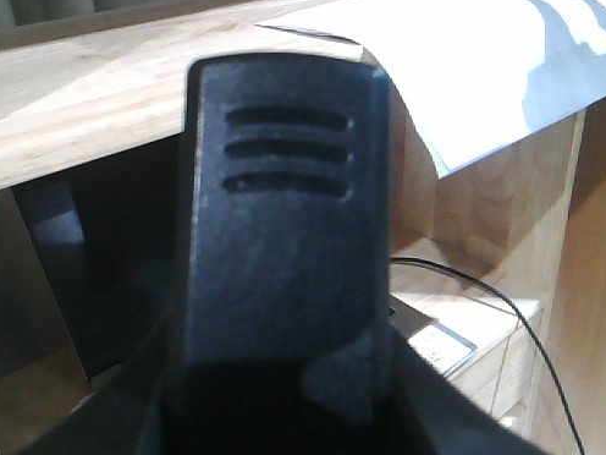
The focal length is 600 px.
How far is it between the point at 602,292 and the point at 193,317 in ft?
2.69

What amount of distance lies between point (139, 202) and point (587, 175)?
533mm

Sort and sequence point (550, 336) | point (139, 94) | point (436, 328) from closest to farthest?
1. point (139, 94)
2. point (436, 328)
3. point (550, 336)

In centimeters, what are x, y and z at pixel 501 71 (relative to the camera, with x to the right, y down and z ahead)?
(13.5, -10.7, 41.6)

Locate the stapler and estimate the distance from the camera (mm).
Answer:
(287, 208), 88 mm

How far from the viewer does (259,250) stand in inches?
3.41

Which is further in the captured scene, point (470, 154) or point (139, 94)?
point (470, 154)

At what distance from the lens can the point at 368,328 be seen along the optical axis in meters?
0.09

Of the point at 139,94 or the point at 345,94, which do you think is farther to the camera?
the point at 139,94

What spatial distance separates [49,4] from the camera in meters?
0.61

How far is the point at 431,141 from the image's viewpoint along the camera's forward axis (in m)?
0.37

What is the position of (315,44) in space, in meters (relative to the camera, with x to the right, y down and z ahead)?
(0.008, -0.120, 0.391)

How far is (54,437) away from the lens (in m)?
0.07

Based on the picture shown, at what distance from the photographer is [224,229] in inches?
3.40

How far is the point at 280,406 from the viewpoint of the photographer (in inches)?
3.34

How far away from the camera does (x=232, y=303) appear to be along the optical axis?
85mm

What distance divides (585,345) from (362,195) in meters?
0.86

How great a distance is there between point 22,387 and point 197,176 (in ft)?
2.02
